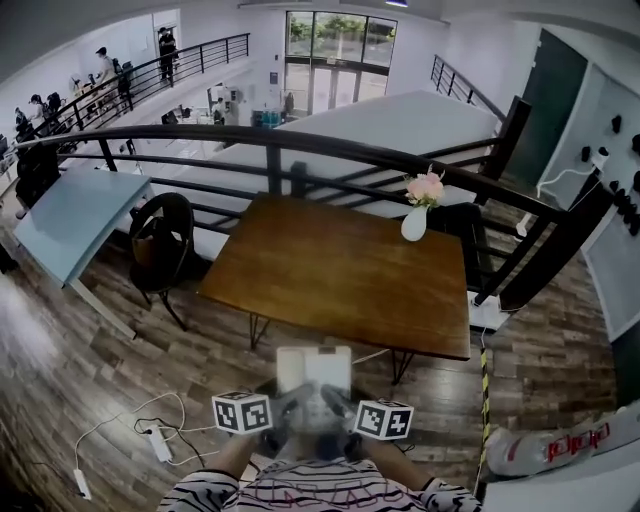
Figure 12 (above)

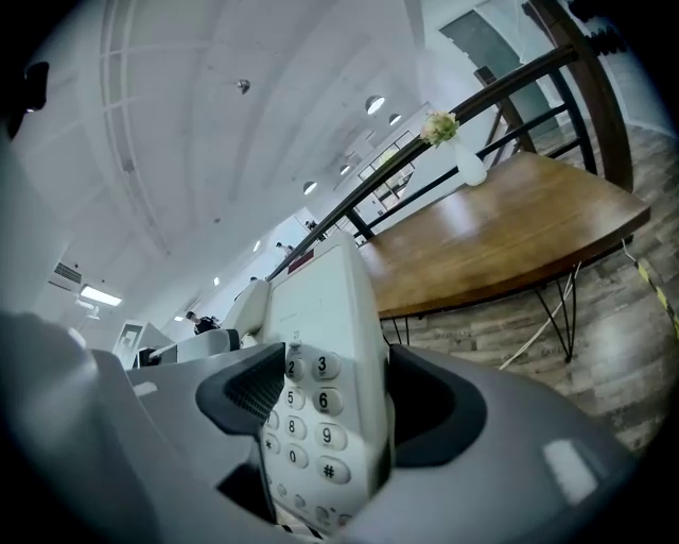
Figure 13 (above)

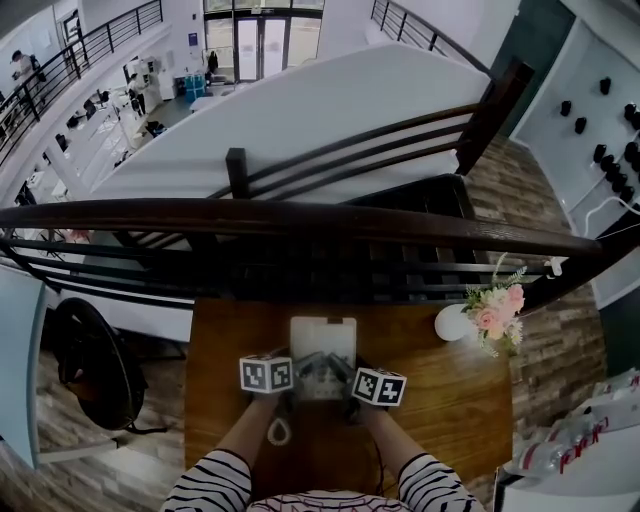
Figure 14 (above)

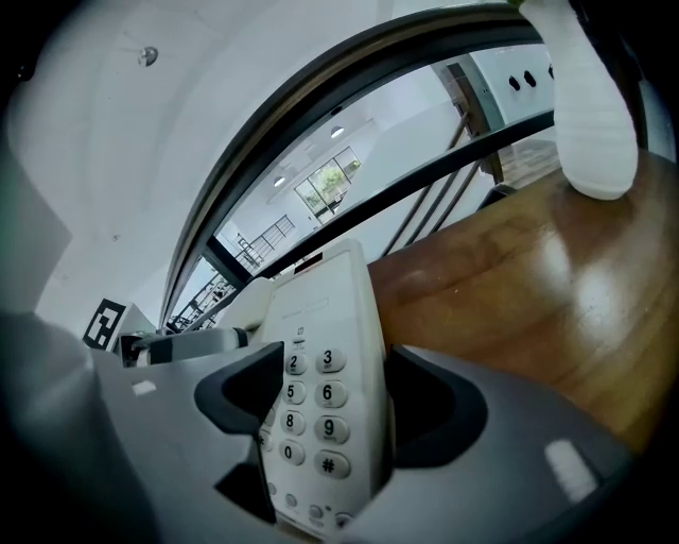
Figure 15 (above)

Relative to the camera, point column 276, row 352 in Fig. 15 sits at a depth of 3.0 in.
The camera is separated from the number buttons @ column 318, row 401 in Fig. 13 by 2.8 in.
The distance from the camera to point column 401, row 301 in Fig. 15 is 7.5 in.
